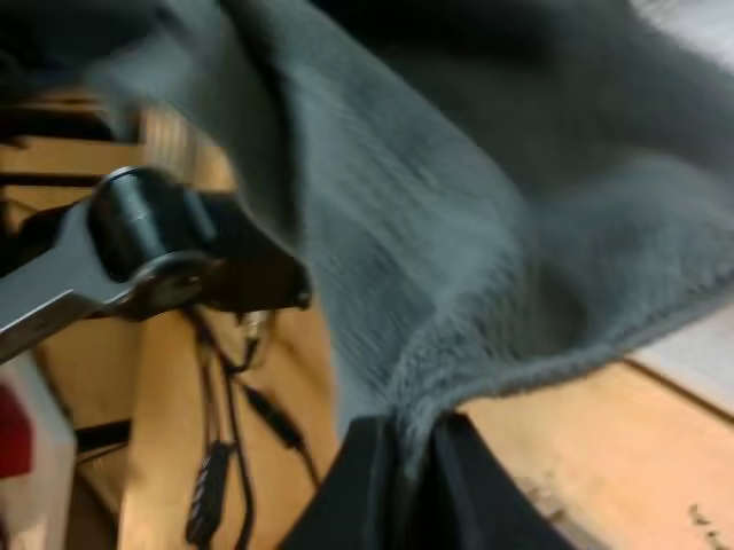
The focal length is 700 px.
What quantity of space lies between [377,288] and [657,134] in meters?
0.13

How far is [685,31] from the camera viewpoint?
31.9 centimetres

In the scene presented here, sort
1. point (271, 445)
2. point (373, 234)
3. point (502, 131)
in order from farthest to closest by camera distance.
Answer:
point (271, 445) → point (502, 131) → point (373, 234)

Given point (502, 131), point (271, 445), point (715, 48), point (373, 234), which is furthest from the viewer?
point (271, 445)

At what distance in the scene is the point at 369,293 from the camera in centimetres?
12.4

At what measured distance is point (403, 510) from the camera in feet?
0.25

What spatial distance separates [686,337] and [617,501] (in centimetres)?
9.5

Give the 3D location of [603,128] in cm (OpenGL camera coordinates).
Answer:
(6.9, 4.7, -21.1)

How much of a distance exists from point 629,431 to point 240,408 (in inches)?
14.73

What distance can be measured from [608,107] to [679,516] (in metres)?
0.22

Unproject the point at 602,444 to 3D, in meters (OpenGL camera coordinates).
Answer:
(0.118, -0.082, -0.365)

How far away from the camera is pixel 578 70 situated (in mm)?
213

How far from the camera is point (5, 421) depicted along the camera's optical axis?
3.719 ft

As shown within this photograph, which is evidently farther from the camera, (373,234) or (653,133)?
(653,133)

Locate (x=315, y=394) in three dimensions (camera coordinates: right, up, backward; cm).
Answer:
(-4.6, -8.5, -54.4)

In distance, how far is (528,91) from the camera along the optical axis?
210 mm

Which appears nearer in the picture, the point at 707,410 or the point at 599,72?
the point at 599,72

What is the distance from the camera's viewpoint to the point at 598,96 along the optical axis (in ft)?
0.70

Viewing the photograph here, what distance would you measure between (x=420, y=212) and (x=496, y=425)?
308 millimetres

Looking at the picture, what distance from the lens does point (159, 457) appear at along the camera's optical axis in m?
0.76

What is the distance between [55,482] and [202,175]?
2.229 feet

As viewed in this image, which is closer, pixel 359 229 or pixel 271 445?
pixel 359 229

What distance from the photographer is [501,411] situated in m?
0.41
